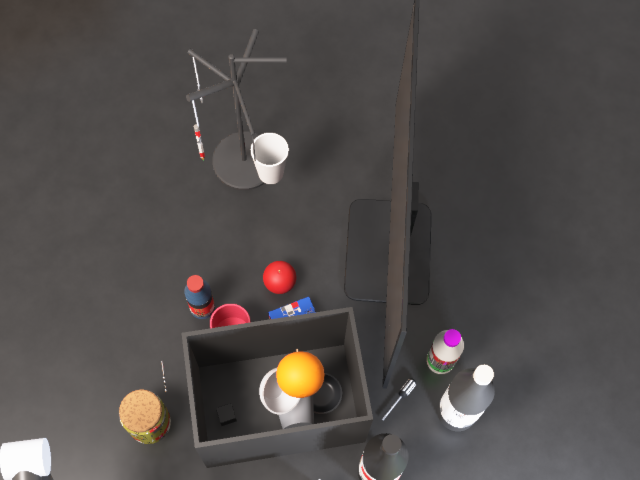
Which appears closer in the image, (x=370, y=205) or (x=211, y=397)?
(x=211, y=397)

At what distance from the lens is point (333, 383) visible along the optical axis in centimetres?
186.3

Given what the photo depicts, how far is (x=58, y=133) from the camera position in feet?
6.774

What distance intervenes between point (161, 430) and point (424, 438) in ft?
1.613

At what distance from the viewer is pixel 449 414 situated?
176.3 centimetres

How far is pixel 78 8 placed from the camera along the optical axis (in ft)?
7.155

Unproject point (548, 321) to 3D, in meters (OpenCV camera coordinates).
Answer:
(0.453, 0.162, 1.930)

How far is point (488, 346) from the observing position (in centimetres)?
190.9

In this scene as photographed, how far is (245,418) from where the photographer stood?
184.6 cm

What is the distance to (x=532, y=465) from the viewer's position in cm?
182.5

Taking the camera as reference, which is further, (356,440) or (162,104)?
(162,104)

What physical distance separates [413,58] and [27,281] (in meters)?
0.892

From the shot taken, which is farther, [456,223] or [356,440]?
[456,223]

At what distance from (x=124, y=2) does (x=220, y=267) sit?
67.6 cm

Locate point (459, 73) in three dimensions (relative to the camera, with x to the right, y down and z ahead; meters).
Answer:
(0.306, -0.365, 2.136)

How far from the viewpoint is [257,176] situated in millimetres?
2020

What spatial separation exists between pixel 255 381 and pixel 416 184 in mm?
496
